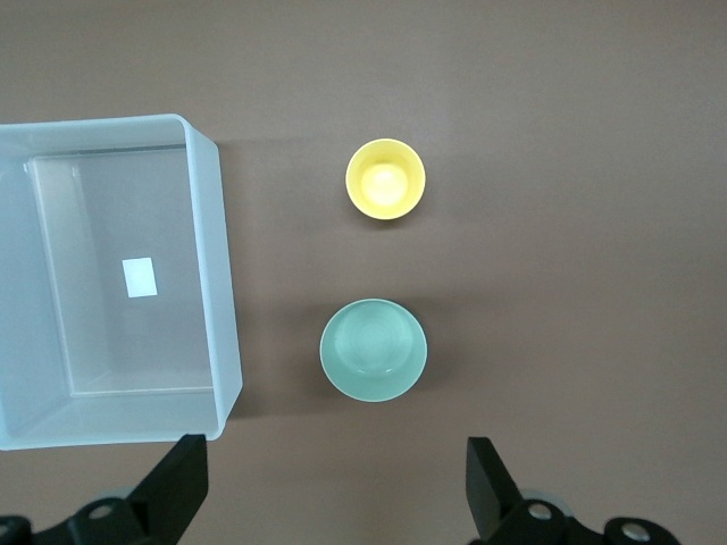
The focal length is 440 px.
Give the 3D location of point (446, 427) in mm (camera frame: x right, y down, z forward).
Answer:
(101, 189, 554)

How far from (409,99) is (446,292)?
22.5cm

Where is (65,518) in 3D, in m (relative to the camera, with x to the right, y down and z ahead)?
(-0.402, 0.321, 0.583)

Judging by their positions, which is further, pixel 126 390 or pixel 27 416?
pixel 126 390

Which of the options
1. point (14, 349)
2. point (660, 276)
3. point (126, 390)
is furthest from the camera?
point (126, 390)

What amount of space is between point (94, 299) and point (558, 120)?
23.10 inches

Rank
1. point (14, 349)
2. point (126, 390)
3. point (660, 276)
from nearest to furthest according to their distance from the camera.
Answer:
1. point (14, 349)
2. point (660, 276)
3. point (126, 390)

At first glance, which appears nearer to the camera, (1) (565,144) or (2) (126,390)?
(1) (565,144)

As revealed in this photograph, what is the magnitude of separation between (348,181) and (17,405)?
427 millimetres

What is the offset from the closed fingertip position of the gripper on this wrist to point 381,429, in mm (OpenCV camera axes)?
(28, 131, 392)

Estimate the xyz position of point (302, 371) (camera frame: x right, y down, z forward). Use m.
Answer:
(-0.080, 0.117, 0.545)

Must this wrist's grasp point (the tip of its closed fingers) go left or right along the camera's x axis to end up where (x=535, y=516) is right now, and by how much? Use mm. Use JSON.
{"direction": "right", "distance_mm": 50}

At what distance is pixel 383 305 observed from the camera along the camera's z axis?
0.529 metres

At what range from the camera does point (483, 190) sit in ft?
1.656

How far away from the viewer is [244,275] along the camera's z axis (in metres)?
0.526

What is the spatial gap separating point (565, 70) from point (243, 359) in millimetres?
500

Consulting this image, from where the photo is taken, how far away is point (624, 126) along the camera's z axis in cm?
49.1

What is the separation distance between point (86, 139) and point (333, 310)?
1.056 feet

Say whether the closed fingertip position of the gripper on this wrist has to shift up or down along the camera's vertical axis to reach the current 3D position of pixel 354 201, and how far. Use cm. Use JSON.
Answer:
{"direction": "up", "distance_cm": 14.3}

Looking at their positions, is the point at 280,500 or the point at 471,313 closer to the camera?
the point at 471,313

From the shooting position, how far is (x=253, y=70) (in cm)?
48.7

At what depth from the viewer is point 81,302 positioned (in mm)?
538

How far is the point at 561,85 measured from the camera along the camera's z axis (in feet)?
1.590

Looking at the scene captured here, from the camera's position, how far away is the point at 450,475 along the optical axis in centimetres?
56.5

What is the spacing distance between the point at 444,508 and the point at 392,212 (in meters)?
0.391

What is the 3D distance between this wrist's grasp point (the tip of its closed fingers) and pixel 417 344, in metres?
0.362

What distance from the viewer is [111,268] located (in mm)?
530
